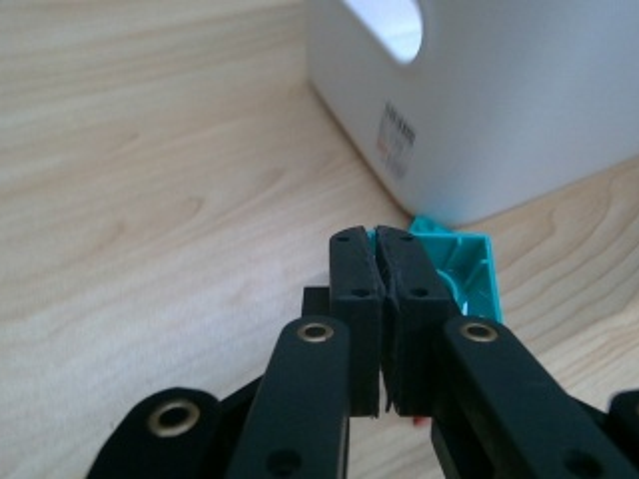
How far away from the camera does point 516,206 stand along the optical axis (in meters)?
0.258

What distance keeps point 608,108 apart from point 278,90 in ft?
0.637

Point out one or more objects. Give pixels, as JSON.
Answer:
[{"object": "teal block", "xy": [466, 270]}]

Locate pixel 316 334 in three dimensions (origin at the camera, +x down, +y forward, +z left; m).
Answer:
(0.016, 0.072, 0.000)

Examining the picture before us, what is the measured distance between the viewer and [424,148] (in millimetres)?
193

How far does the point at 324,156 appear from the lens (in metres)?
0.267

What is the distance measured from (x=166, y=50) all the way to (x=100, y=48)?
0.147 ft

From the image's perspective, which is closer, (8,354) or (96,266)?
(8,354)

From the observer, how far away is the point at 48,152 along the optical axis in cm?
25.2

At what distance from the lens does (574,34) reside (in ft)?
0.431

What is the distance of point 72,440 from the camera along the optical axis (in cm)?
17.6

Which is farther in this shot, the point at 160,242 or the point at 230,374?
the point at 160,242

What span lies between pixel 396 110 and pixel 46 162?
19.7 centimetres

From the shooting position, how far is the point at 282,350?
6.7 centimetres

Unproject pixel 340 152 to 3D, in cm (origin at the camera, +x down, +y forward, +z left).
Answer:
(-5.4, 27.0, -1.3)

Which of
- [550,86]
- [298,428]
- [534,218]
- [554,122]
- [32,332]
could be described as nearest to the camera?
[298,428]

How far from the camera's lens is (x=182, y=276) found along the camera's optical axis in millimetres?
218

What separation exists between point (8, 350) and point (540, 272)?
26.3 centimetres
